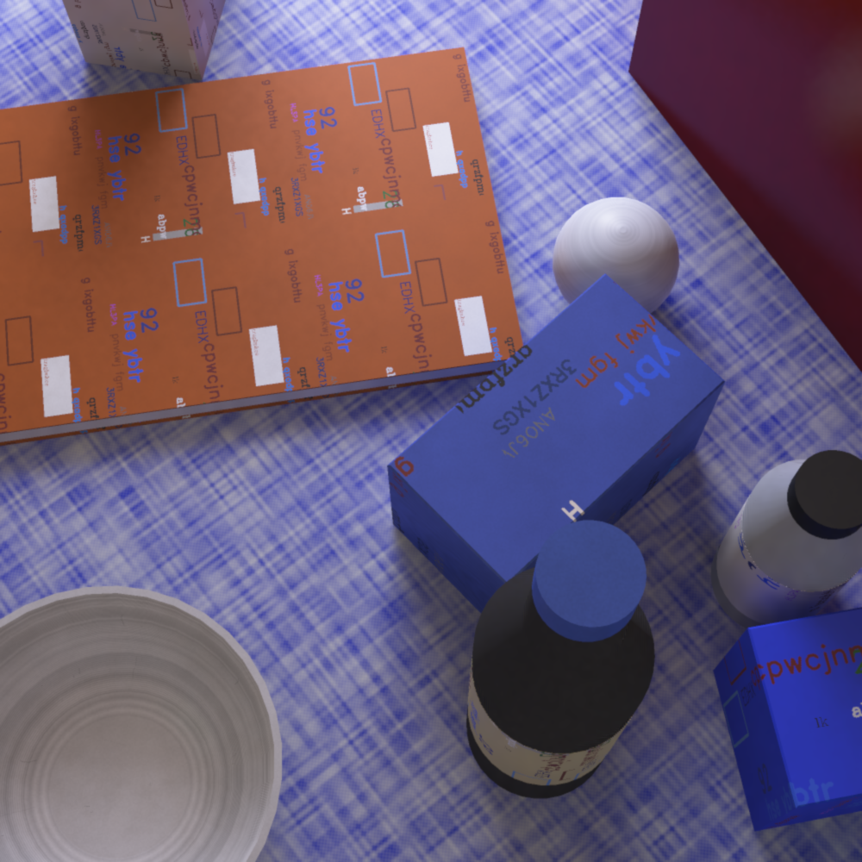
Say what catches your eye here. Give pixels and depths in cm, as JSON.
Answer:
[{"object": "box", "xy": [552, 440], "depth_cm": 57.5}]

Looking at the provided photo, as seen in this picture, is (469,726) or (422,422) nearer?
(469,726)

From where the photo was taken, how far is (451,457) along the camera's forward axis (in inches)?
22.55

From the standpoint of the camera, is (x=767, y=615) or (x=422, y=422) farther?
(x=422, y=422)

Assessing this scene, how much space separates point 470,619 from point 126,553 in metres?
0.153

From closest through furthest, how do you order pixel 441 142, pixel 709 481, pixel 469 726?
pixel 469 726 < pixel 709 481 < pixel 441 142

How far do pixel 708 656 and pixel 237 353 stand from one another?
24.6 centimetres

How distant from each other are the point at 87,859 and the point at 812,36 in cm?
43.4

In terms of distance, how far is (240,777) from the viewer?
0.587m

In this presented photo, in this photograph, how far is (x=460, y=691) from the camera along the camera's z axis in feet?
2.020

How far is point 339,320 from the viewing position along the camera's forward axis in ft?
2.177

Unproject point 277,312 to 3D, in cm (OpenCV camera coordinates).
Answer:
(-7.0, -5.4, 66.5)

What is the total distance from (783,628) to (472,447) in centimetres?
13.7

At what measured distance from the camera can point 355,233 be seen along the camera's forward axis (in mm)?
680

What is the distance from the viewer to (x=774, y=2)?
57.8 cm

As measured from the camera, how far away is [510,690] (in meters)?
0.462

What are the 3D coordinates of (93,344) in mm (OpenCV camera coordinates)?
(-153, -39, 660)

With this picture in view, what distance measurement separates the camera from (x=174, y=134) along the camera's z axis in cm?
70.0
